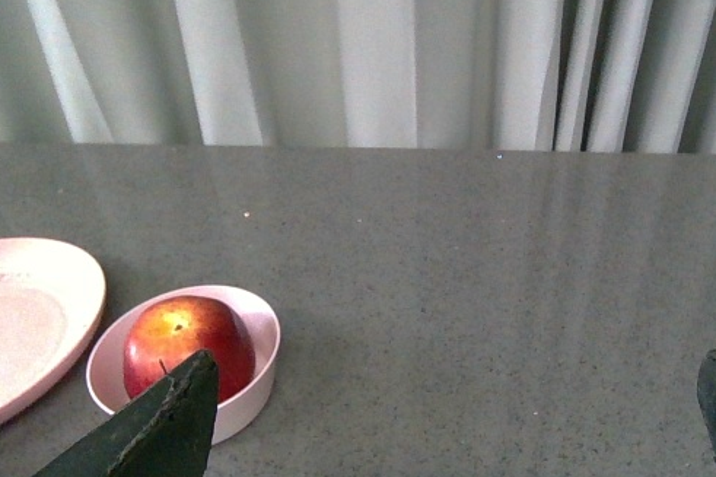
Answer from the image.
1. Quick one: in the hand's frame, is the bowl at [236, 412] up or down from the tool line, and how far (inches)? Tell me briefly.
You'd move 8.0 inches down.
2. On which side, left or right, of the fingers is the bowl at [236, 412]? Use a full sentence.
Relative to the end effector, the bowl at [236, 412] falls on the left.
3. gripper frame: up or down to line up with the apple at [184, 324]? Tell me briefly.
Shift down.
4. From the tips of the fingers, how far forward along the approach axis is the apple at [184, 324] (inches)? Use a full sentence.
The gripper's remaining advance to be level with the apple at [184, 324] is 7.7 inches.
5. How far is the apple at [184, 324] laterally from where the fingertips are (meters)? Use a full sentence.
The off-center distance of the apple at [184, 324] from the gripper centerline is 0.143 meters to the left.
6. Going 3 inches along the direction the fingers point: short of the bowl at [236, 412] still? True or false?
true
